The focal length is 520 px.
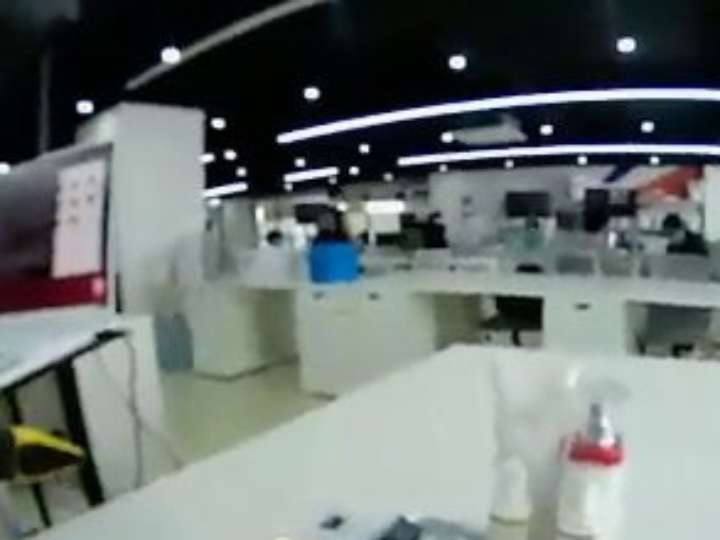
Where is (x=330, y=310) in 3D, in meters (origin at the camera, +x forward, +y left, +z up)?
(3.207, 0.185, -0.251)

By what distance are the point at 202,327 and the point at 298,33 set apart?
2588mm

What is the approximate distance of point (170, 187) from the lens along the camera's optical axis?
4.813 m

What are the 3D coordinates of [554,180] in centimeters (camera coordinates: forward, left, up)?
(528.0, -208.4, 102.5)

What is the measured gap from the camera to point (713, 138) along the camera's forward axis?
15.695 ft

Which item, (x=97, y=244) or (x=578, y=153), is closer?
(x=97, y=244)

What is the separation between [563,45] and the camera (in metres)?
3.857

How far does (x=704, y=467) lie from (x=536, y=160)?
5.382 metres

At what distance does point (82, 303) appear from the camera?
23.52 inches

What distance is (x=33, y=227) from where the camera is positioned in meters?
0.627

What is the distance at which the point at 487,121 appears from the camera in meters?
5.485

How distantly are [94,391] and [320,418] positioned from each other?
1503mm

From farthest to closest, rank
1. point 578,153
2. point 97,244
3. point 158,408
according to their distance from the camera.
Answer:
point 578,153, point 158,408, point 97,244

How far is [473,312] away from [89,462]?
2.949 m

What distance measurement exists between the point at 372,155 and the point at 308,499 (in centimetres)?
537.1

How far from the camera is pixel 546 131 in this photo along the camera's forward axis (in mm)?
5456

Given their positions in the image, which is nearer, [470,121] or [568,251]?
[568,251]

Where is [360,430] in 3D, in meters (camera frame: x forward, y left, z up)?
(0.707, 0.001, -0.228)

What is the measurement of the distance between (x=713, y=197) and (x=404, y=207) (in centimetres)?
350.1

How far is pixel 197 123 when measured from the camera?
16.798ft

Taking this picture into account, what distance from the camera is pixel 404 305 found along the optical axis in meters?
2.957

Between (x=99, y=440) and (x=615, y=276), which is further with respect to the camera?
(x=615, y=276)

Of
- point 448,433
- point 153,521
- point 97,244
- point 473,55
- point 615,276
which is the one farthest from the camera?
point 473,55
